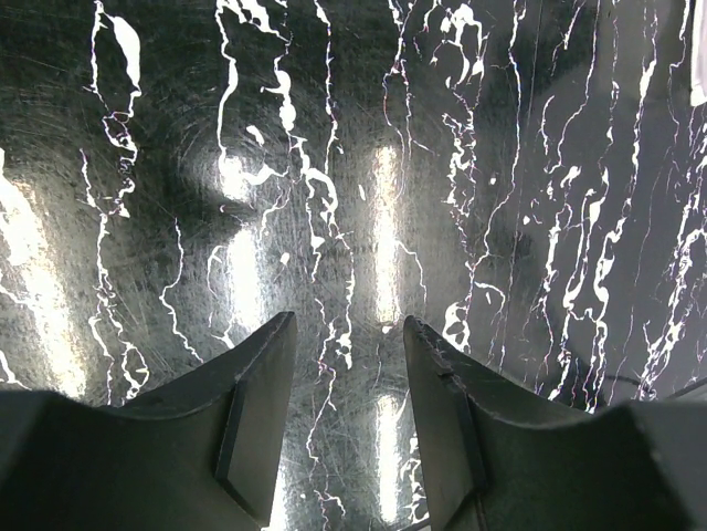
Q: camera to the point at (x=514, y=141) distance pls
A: 296 mm
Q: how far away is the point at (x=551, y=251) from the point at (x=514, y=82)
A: 139 mm
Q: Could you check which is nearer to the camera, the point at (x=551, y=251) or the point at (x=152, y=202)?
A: The point at (x=152, y=202)
